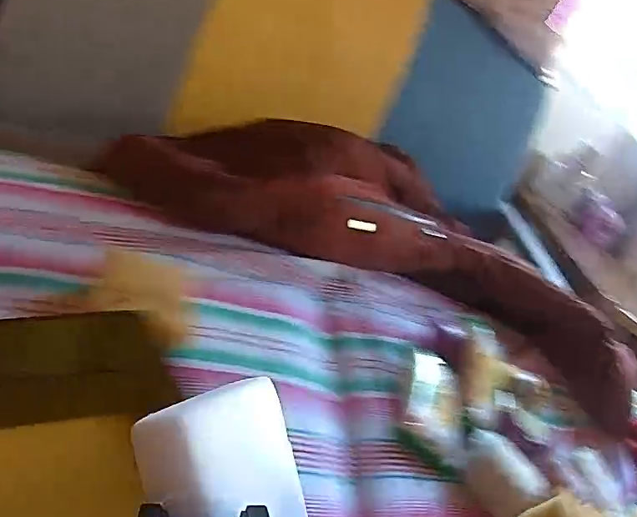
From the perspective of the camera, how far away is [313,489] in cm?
29.4

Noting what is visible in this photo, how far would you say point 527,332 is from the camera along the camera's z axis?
64.6 centimetres

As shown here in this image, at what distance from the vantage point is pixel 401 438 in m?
0.364

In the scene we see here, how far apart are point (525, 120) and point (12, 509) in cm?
119.8

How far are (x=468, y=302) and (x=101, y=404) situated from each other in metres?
0.468

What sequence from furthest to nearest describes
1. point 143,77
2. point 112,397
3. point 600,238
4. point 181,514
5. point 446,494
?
point 600,238
point 143,77
point 446,494
point 112,397
point 181,514

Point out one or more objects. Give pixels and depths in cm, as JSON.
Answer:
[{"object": "white foam block", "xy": [227, 502], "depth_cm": 11.0}]

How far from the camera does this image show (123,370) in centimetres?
27.3

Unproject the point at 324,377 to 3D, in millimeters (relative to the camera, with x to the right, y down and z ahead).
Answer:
(5, 91, 388)

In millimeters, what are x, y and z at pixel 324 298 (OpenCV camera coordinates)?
(5, 36, 467)

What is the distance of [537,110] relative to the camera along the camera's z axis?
1105mm

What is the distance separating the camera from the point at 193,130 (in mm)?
928

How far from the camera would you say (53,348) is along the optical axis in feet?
0.792

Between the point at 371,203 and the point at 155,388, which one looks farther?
the point at 371,203

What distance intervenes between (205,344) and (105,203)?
0.169 m

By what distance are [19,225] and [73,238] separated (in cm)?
4.4

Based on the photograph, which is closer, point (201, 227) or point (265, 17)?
point (201, 227)

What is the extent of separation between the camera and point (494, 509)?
35.0 cm
